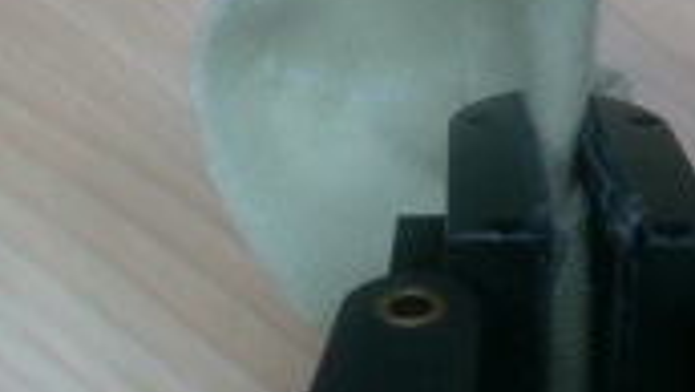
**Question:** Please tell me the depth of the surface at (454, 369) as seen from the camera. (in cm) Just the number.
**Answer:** 6.6

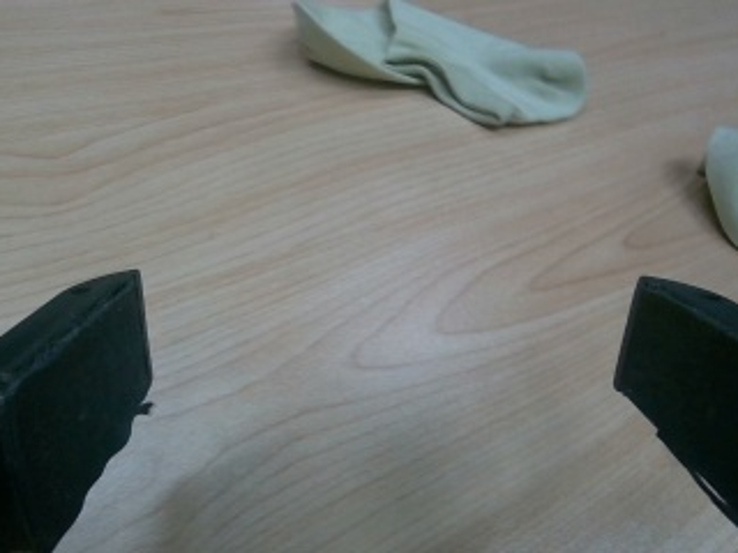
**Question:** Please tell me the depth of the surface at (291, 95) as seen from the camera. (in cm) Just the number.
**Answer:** 22.2

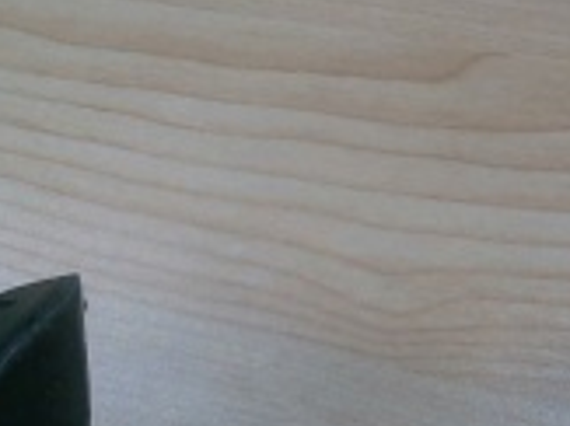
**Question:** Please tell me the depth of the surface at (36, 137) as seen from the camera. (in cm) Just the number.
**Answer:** 16.5

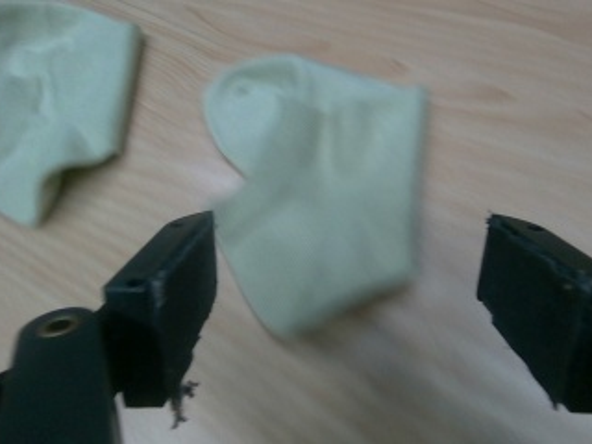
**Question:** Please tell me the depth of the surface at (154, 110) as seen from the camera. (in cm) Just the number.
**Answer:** 20.4

